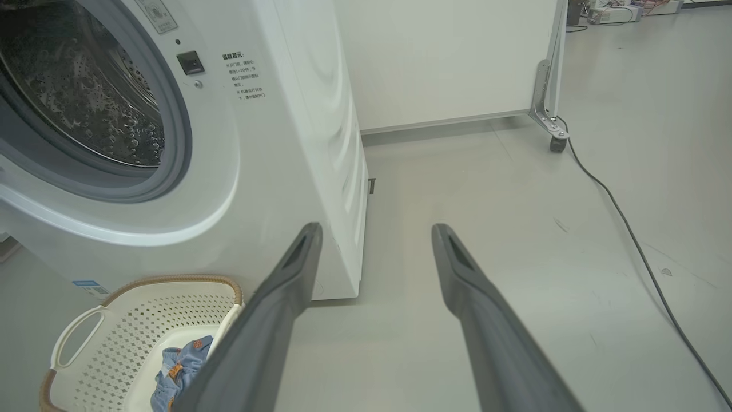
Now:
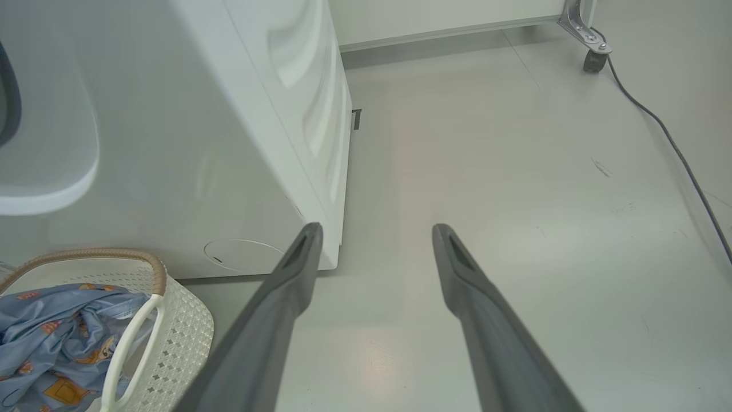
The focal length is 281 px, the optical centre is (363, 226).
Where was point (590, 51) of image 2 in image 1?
[553, 137]
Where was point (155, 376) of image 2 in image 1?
hidden
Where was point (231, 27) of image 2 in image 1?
[316, 147]
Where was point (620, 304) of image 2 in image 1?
[572, 323]
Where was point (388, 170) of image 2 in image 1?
[396, 225]
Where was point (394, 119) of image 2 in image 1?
[402, 186]
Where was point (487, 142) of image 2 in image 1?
[474, 205]
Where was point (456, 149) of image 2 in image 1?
[450, 209]
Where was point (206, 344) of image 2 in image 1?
hidden
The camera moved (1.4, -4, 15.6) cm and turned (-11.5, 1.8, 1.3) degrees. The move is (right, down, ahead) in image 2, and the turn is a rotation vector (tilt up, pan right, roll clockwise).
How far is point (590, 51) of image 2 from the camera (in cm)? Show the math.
Same point in image 1: (553, 137)
Lens distortion: too large to triangulate
Estimated depth: about 62.8 cm
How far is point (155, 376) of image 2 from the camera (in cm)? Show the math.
Same point in image 1: hidden, so can't triangulate
Estimated depth: about 30.0 cm
